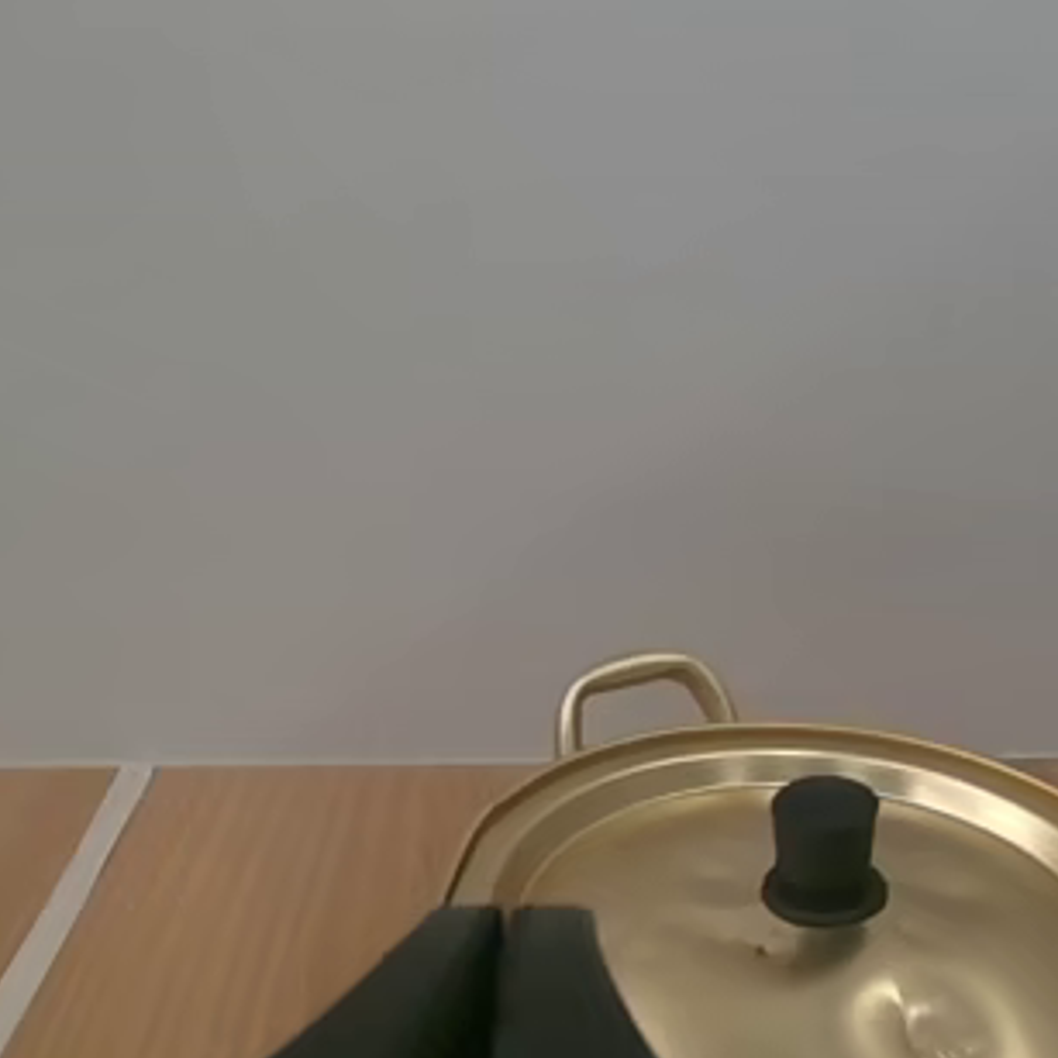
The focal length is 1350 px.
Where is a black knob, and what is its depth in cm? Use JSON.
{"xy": [825, 883], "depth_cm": 28.5}
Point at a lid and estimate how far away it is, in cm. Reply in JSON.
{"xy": [894, 959], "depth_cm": 27.6}
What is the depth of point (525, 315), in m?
0.435
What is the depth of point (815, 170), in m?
0.422
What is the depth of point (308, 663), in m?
0.480
